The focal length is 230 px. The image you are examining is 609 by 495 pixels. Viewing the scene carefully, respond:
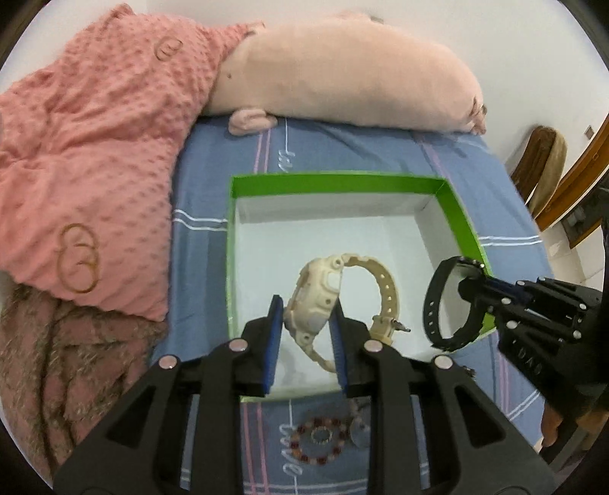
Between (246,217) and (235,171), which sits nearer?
(246,217)

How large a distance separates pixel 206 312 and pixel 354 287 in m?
0.166

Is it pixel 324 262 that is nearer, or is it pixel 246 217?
pixel 324 262

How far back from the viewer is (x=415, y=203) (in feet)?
0.995

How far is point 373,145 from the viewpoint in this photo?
388 mm

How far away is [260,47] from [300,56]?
2.98 inches

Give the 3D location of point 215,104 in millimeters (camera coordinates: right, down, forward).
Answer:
(-157, -242, 340)

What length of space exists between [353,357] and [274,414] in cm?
17.6

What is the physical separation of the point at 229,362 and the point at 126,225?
188 mm

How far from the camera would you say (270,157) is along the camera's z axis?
342mm

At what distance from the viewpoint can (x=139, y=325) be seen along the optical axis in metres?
0.184

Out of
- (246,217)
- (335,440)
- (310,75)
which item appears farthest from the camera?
(310,75)

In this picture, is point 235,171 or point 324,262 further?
point 235,171

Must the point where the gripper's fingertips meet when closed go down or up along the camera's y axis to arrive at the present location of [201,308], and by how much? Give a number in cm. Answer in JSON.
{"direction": "down", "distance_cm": 3.6}

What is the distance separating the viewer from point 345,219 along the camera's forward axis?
0.986ft

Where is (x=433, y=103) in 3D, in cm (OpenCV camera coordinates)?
(25.1, -27.1, 34.7)

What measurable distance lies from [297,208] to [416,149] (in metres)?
0.309

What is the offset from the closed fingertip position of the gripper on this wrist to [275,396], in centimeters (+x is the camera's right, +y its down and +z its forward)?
(-2.0, 7.4, 0.9)

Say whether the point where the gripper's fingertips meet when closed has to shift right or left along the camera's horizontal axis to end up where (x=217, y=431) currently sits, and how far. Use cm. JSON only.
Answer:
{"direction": "left", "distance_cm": 2.1}

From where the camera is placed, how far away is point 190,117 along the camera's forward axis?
0.962ft

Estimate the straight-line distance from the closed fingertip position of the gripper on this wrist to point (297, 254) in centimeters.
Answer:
14.0

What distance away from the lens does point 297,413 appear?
0.187 m

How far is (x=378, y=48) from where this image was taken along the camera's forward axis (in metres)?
0.295

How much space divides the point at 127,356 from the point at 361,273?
277mm

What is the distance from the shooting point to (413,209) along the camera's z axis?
1.036ft

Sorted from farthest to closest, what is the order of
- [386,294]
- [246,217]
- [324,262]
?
[246,217]
[386,294]
[324,262]

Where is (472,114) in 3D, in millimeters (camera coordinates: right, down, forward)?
(375, -287, 362)
